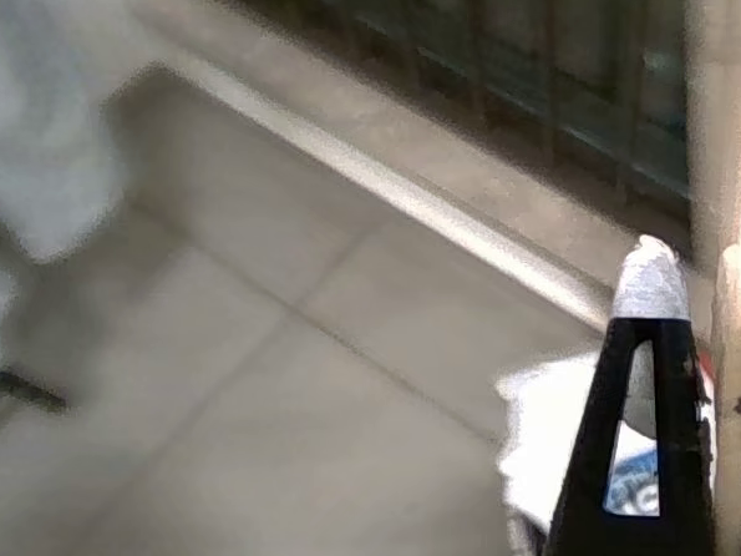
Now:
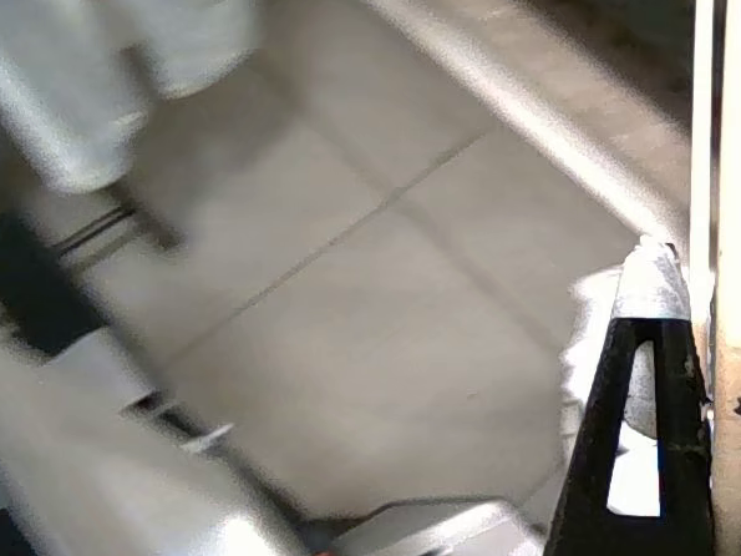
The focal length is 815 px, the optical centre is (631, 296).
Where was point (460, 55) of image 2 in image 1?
[338, 153]
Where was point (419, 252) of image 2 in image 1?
[331, 364]
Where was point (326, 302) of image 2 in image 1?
[242, 435]
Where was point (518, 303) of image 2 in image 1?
[445, 398]
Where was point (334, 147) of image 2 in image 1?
[223, 268]
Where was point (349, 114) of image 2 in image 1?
[233, 229]
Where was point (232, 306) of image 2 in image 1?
[141, 459]
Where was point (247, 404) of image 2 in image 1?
out of view
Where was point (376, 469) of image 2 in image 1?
out of view
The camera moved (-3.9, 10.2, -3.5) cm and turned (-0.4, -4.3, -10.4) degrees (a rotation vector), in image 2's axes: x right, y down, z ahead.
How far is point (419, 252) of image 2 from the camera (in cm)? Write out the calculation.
In image 1: (331, 364)
Lens distortion: small
Without the rotation = (331, 364) rotated by (0.4, 4.3, 10.4) degrees = (392, 308)
Parallax in y = 308 - 252 = 56 px
Pixels from centre = 308 - 296 = 12 px
Depth = (focal length * move down - pixels from centre * move ahead) / parallax = (815 * 10.2 - 12 * (-3.5)) / 56 = (8313 - (-42)) / 56 = 8355 / 56 = 149.2 cm
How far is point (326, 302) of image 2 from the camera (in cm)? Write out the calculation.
In image 1: (242, 435)
Lens distortion: small
Without the rotation = (242, 435) rotated by (0.4, 4.3, 10.4) degrees = (297, 360)
Parallax in y = 360 - 302 = 58 px
Pixels from centre = 360 - 296 = 64 px
Depth = (focal length * move down - pixels from centre * move ahead) / parallax = (815 * 10.2 - 64 * (-3.5)) / 58 = (8313 - (-224)) / 58 = 8537 / 58 = 147.2 cm
